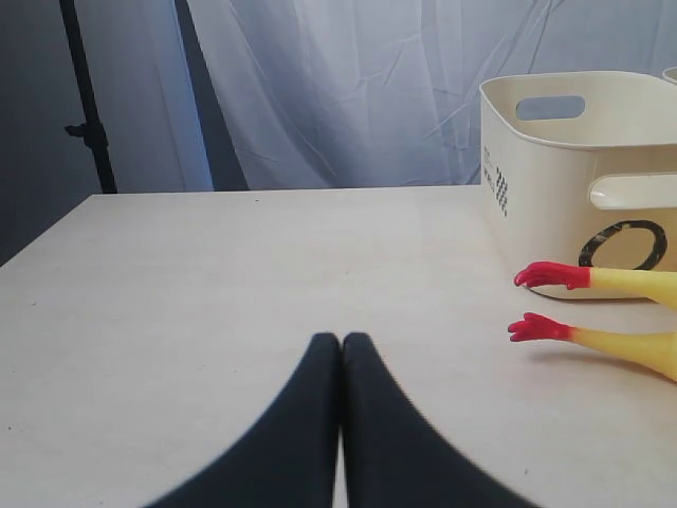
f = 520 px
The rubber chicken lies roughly 31.3 cm from the fingertips.
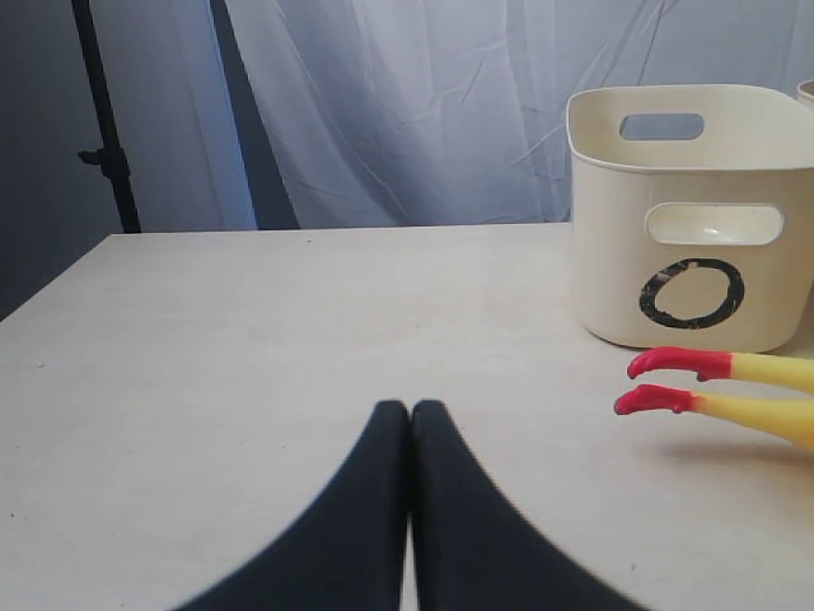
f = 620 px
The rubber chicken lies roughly 31.3 cm from the fingertips.
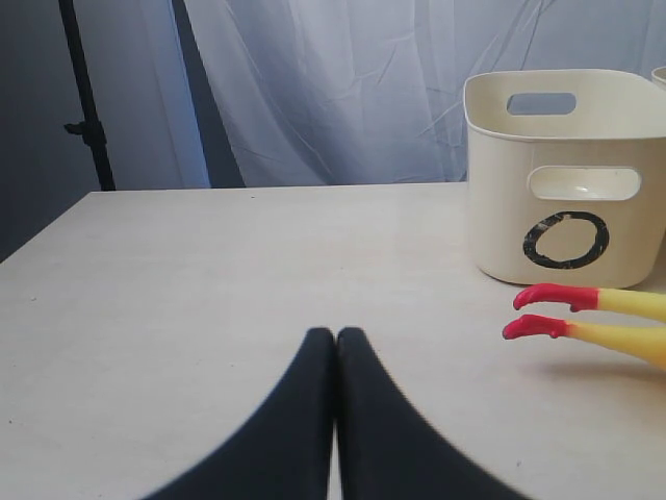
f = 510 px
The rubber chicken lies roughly 31.3 cm from the fingertips.
